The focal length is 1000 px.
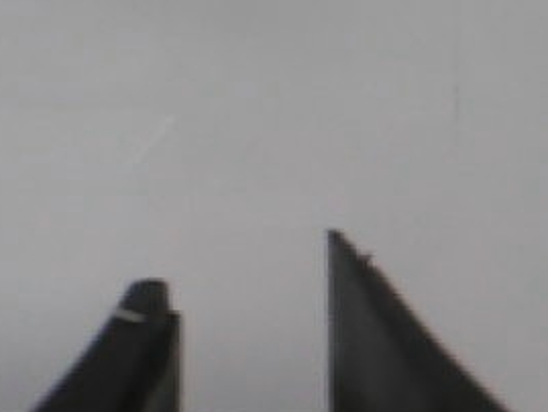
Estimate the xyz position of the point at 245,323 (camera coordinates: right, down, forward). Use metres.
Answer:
(-0.011, 0.044, 0.389)

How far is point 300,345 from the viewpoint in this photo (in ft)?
1.297

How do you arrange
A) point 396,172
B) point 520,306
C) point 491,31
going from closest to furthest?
point 491,31 < point 396,172 < point 520,306

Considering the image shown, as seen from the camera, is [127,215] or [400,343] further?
[127,215]

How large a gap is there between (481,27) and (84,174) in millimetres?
144

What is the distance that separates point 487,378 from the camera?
0.403 metres

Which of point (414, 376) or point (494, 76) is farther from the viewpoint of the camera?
point (494, 76)

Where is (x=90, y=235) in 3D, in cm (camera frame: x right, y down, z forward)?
(-6.6, 1.1, 36.6)

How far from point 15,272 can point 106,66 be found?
9.4cm

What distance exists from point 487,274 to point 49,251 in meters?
0.160

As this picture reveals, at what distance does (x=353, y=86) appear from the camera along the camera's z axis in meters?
0.332

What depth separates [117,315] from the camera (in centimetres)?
11.0

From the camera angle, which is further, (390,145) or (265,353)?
(265,353)

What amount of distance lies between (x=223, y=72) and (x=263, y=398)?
0.145 meters

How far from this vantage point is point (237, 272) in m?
0.375

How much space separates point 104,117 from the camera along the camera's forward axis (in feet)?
1.110

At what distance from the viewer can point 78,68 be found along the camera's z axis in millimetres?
328

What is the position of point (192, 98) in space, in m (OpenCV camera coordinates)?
(-0.027, -0.036, 0.334)

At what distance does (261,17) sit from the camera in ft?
1.043

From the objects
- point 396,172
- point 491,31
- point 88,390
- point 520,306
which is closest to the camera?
point 88,390

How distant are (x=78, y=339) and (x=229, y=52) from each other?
5.37 inches

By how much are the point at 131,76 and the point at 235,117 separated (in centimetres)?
3.8

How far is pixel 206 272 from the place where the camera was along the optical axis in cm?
37.5
